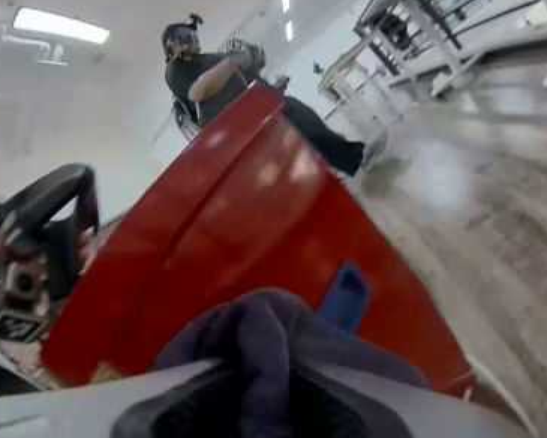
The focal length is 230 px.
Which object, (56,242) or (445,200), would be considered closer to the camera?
(56,242)

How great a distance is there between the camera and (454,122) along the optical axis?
38.46 inches

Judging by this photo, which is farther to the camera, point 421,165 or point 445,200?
point 421,165

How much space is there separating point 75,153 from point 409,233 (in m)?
3.919

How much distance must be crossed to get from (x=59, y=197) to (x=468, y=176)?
101.0 centimetres

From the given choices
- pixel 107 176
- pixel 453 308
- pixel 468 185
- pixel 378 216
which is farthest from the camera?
pixel 107 176

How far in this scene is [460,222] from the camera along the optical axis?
0.566 metres

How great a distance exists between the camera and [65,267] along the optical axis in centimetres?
14.8

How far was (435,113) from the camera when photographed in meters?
1.238

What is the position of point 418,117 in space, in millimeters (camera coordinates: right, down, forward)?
(1013, -726, 1400)

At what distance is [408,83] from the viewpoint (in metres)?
2.422

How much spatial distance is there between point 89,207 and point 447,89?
2.014 m

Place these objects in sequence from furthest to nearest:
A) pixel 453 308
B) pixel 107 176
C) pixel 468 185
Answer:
pixel 107 176, pixel 468 185, pixel 453 308

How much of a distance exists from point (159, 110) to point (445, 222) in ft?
13.675

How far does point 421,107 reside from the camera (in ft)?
4.952

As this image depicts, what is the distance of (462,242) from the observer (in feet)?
1.704

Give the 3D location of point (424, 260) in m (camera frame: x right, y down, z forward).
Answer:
(0.441, 0.112, 0.586)

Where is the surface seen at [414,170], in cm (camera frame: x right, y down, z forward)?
(66.7, -24.2, 98.8)

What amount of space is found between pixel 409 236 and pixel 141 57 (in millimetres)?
4371

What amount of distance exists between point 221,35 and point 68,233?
3.964 m

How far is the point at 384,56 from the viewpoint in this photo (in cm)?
270.8

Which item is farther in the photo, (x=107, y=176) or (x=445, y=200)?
(x=107, y=176)

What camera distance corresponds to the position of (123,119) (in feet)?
11.558
